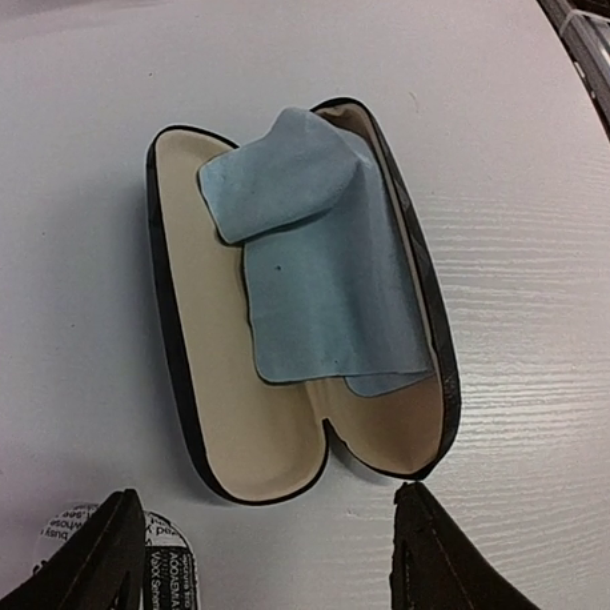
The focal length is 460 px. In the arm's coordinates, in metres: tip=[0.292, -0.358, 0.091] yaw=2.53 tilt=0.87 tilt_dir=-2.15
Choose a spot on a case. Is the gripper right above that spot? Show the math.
Case: pixel (255, 433)
Spot straight below the gripper: (261, 504)
Gap right in the image ≈ -0.003 m
Gap up in the image ≈ 0.026 m
Image right, in the arm's axes = (cos(yaw), sin(yaw)) = (cos(2.53), sin(2.53)) = (-0.819, 0.574)
Image up, in the arm's axes = (-sin(yaw), cos(yaw)) = (-0.574, -0.819)
Move = gap right × image right + gap up × image up = -0.003 × (-0.819, 0.574) + 0.026 × (-0.574, -0.819) = (-0.012, -0.023) m
Target = tip + move = (0.292, -0.358) + (-0.012, -0.023) = (0.280, -0.381) m
Length of the move = √((-0.012)² + (-0.023)²) = 0.026 m
Lined up (within 0.02 m)? 0.026 ≥ 0.02, so no
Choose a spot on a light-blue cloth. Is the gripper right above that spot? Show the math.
Light-blue cloth: pixel (299, 193)
Spot straight below the gripper: (261, 504)
Gap right in the image ≈ 0.017 m
Gap up in the image ≈ 0.123 m
Image right, in the arm's axes = (cos(yaw), sin(yaw)) = (cos(2.53), sin(2.53)) = (-0.819, 0.574)
Image up, in the arm's axes = (-sin(yaw), cos(yaw)) = (-0.574, -0.819)
Move = gap right × image right + gap up × image up = 0.017 × (-0.819, 0.574) + 0.123 × (-0.574, -0.819) = (-0.085, -0.091) m
Target = tip + move = (0.292, -0.358) + (-0.085, -0.091) = (0.207, -0.449) m
Length of the move = √((-0.085)² + (-0.091)²) = 0.125 m
Lined up (within 0.02 m)? 0.125 ≥ 0.02, so no
